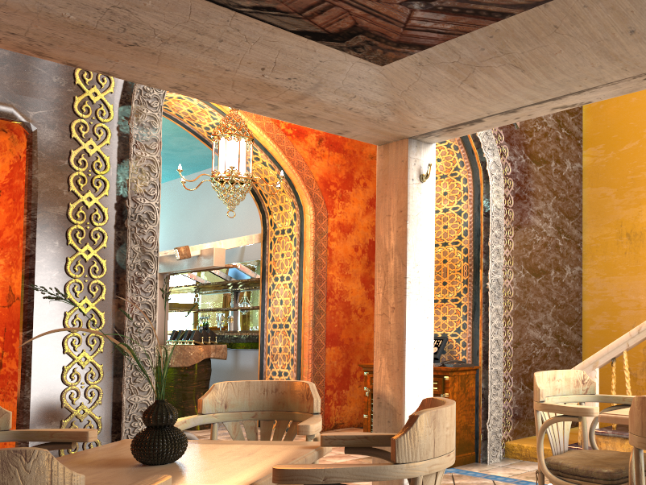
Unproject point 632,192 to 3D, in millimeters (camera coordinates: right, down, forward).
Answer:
(3785, -640, 8036)

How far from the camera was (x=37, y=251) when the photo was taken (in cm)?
466

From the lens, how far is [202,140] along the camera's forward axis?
10289 millimetres

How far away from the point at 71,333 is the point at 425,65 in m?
2.99

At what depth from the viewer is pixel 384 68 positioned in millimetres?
3004

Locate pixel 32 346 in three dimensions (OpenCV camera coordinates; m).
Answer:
(-1.73, 0.65, 4.58)

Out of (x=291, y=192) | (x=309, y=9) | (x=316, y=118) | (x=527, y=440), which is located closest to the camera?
(x=309, y=9)

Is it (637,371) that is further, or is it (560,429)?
(637,371)

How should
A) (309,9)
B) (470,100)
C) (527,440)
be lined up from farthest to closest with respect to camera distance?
(527,440), (470,100), (309,9)

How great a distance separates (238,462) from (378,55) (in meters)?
1.69

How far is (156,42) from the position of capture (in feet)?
8.82

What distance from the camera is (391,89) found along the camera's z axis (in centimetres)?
316

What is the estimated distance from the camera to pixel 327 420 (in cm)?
978

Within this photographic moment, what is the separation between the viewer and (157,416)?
8.72ft

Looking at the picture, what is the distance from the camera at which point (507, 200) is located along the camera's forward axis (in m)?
7.62

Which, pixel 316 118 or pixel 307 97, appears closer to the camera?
pixel 307 97

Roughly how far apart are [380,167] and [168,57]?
141 cm

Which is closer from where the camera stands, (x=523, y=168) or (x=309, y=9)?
(x=309, y=9)

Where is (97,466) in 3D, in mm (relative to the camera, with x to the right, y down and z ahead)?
(-809, 831, 2682)

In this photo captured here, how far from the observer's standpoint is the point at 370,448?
2.83 meters

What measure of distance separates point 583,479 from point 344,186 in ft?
23.7

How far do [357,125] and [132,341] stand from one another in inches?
90.0

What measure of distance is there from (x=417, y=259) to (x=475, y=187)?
4011 mm
